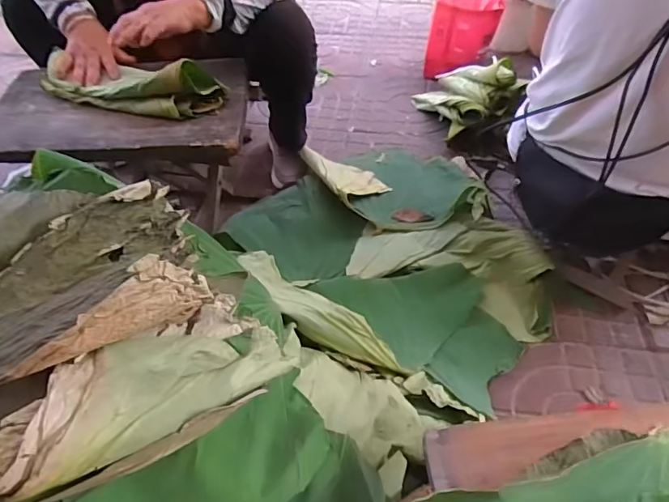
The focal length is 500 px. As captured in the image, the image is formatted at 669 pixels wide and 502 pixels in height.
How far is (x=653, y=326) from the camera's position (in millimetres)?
908

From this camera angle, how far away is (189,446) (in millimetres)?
442

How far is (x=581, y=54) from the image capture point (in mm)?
657

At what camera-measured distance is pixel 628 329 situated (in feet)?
2.97

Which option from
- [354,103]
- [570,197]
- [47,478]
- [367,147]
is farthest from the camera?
[354,103]

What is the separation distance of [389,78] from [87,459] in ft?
4.62

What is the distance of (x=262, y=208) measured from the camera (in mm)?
1082

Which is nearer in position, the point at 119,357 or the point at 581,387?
the point at 119,357

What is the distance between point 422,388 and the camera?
70.1cm

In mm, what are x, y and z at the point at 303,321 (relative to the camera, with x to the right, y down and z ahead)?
(-42, 94, 668)

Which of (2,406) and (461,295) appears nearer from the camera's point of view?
(2,406)

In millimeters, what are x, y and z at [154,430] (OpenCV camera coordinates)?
(-149, 148, 411)

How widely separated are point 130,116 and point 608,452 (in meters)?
0.80

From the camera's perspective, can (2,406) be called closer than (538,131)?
Yes

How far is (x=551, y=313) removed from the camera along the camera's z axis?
0.92 meters

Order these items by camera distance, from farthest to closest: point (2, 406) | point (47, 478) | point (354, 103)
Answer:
1. point (354, 103)
2. point (2, 406)
3. point (47, 478)

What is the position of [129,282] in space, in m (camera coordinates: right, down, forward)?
(-0.191, 0.029, 0.464)

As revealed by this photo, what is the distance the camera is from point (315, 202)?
1.02 m

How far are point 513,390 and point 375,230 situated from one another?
375 mm

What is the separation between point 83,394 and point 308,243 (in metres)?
0.61

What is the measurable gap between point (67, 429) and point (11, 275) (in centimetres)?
18.3

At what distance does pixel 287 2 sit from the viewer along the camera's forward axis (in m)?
0.90

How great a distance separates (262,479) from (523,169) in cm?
61.9
